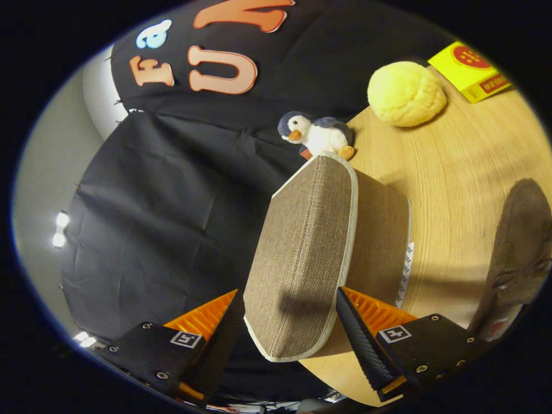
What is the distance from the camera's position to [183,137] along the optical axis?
3.030 feet

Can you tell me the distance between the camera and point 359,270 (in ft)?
0.577

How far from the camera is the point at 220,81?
597 mm

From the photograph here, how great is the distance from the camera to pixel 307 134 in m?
0.465

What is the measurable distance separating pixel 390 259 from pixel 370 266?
40mm

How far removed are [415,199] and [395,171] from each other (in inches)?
3.62

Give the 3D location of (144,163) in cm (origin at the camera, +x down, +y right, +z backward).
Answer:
(-29.7, -76.1, -86.6)

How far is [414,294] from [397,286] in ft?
0.100

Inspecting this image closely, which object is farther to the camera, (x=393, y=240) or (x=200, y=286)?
(x=200, y=286)

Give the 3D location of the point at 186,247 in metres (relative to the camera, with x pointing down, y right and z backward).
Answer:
(0.209, -0.416, -0.787)

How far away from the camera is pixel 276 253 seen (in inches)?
8.67

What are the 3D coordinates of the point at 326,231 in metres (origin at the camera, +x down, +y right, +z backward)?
(0.026, 0.047, -0.168)

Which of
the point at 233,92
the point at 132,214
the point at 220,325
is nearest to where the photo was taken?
the point at 220,325

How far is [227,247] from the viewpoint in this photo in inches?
32.77

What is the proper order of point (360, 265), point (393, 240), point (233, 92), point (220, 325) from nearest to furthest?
point (220, 325)
point (360, 265)
point (393, 240)
point (233, 92)

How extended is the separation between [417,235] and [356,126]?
0.422 m

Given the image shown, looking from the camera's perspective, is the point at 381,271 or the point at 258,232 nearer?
the point at 381,271

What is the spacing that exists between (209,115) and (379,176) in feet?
3.023

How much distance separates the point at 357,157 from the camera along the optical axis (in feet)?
1.452

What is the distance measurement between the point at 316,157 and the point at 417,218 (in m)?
0.186

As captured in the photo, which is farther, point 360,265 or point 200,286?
point 200,286

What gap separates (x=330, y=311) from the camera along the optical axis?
0.455 ft

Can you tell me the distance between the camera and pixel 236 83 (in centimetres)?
60.0
